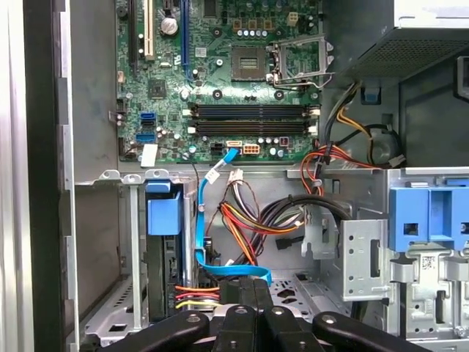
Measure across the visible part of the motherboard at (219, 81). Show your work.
True size ≈ 24.3 cm
Edges: (117, 81), (324, 81)
Apparent size = 324 - 117 = 207 px
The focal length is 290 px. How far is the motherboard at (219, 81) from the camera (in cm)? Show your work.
Distance from the camera = focal length · true size / apparent size = 290 · 24.3 / 207 = 34.0 cm
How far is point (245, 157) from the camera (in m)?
0.354
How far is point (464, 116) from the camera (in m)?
0.268
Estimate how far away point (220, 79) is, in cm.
34.9
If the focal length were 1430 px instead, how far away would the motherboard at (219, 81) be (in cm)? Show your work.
Distance from the camera = focal length · true size / apparent size = 1430 · 24.3 / 207 = 167.9 cm
